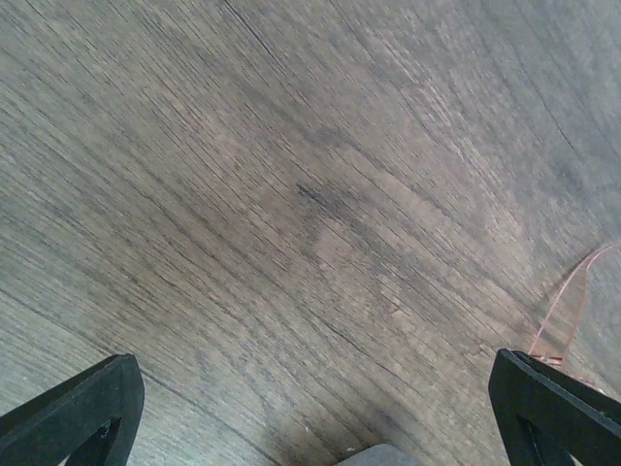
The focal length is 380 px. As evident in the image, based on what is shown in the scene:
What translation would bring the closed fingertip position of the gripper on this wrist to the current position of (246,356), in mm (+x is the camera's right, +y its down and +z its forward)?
(-29, 16, 64)

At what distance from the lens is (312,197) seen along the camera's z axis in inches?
6.86

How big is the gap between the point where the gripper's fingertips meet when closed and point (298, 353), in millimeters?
75

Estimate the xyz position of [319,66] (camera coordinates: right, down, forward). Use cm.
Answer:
(0.2, -8.0, 17.8)

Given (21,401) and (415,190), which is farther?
(415,190)

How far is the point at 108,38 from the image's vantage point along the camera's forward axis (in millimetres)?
143

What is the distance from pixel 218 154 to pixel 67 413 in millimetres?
112

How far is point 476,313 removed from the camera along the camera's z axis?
0.692ft

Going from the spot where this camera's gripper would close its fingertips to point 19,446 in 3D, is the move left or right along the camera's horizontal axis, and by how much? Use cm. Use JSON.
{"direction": "left", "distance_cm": 4.6}

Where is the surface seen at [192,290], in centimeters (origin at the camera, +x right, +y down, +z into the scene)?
(-4.9, 2.2, 15.1)

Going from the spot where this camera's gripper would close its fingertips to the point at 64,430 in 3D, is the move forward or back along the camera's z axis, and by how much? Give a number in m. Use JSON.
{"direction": "back", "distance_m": 0.028}

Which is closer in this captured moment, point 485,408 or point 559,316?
point 485,408

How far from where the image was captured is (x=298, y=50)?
174 millimetres

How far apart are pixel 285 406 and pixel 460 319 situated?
4.12 inches

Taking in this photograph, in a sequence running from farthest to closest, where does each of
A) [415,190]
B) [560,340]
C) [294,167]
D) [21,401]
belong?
1. [560,340]
2. [415,190]
3. [294,167]
4. [21,401]

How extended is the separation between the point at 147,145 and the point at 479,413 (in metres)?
0.215

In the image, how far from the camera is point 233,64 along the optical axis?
16.2 cm

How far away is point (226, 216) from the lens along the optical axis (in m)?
0.158

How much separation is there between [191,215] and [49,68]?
7.1 centimetres

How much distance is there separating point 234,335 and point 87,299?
0.184 ft

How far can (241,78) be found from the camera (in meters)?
0.163

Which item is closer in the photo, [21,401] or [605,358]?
[21,401]

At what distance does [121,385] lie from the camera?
8.5cm

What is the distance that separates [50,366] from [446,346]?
17.8cm

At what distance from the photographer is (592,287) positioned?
0.253 m

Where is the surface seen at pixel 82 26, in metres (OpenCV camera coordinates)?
(-0.086, -0.078, 0.140)

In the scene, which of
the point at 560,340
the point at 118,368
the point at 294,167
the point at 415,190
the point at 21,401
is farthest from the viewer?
the point at 560,340
